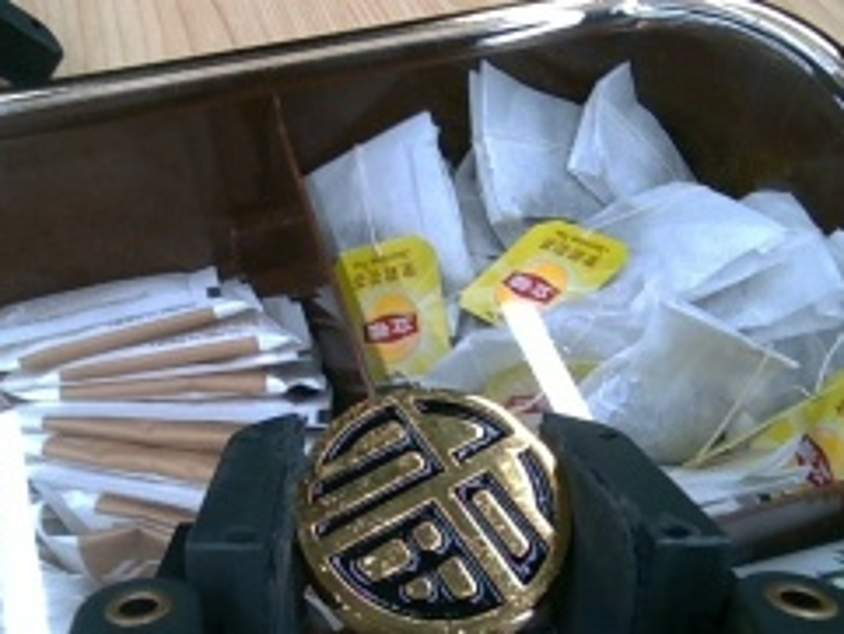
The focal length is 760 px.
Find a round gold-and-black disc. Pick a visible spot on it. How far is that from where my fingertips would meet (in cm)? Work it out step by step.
Where the fingertips would meet: at (416, 464), depth ≈ 11.2 cm
Round gold-and-black disc: at (432, 527), depth ≈ 8.9 cm
Forward = object depth - fingertip depth = 8.9 - 11.2 = -2.3 cm
Right of the fingertips ≈ 0.0 cm
Down from the fingertips ≈ 0.6 cm
Straight-line distance = √(forward² + right² + down²) = √((-2.3)² + 0.0² + 0.6²) = 2.4 cm
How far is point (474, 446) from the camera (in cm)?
9.6
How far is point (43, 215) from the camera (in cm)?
18.4
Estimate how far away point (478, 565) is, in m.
0.086
